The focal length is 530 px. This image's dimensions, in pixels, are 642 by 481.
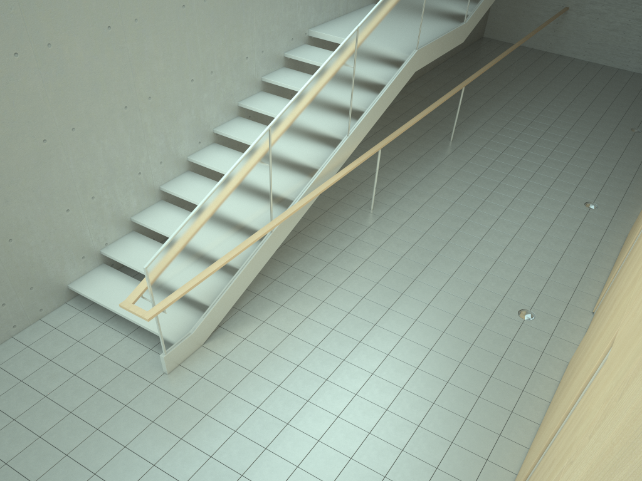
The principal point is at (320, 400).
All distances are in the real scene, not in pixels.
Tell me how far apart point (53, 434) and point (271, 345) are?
2109 mm

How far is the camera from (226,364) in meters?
5.10

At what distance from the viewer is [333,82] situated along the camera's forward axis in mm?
5225

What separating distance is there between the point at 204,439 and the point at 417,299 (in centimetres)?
289

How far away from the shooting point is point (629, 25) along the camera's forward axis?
11014 mm

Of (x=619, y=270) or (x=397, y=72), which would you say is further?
(x=397, y=72)

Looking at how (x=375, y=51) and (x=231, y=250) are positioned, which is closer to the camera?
(x=231, y=250)

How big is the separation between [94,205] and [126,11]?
5.62 ft

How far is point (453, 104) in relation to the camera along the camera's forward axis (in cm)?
968

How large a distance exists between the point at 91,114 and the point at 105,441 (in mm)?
3001

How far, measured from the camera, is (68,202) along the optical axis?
5066mm

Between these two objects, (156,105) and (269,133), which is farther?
(156,105)

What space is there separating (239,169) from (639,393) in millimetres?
4054

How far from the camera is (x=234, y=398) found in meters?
4.84

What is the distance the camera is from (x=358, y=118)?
19.6 ft

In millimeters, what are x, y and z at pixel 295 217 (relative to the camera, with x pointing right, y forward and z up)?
(-272, 5706, 1960)

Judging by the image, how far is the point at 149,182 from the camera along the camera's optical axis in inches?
229

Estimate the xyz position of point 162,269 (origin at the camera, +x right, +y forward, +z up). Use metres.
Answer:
(-1.28, 4.31, 1.05)

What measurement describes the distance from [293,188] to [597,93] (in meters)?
8.56

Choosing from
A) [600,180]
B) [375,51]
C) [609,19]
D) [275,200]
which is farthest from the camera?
[609,19]

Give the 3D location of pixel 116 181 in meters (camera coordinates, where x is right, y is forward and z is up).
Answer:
(-2.08, 5.44, 2.23)

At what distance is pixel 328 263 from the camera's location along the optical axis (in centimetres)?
627

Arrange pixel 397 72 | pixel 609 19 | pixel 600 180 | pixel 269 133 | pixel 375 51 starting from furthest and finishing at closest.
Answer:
pixel 609 19
pixel 600 180
pixel 397 72
pixel 375 51
pixel 269 133
